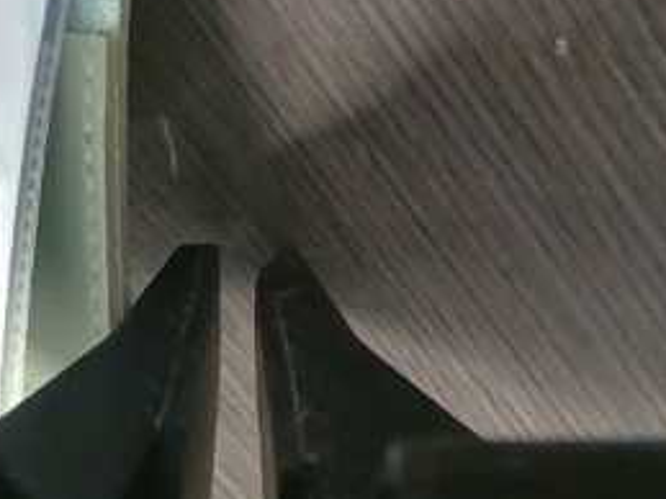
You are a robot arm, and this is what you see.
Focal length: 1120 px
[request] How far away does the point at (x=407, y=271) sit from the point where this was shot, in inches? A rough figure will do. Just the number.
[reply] 6
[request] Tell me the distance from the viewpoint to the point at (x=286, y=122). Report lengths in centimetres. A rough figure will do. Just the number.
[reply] 13
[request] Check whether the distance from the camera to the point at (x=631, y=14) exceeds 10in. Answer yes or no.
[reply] No.
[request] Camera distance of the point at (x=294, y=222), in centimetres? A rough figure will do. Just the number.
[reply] 14
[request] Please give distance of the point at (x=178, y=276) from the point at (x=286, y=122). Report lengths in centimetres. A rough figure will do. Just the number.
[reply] 2
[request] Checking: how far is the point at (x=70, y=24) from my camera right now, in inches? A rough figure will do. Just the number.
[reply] 5
